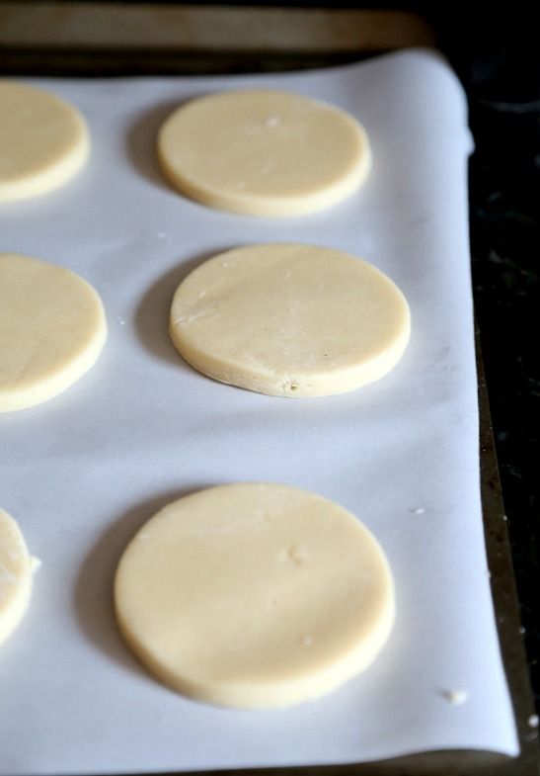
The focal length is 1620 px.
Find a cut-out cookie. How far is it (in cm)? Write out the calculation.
Position in the image: (255, 596)
Opposite edges: (115, 590), (393, 600)
Size in the image = sqrt((393 - 115)^2 + (600 - 590)^2) = 278 px
Real size ≈ 6.9 cm
Depth = focal length * real size / size in the image = 1620 * 6.9 / 278 = 40.2 cm
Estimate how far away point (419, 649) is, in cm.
40.0
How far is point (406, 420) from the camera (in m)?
0.460
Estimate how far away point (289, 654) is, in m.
0.389
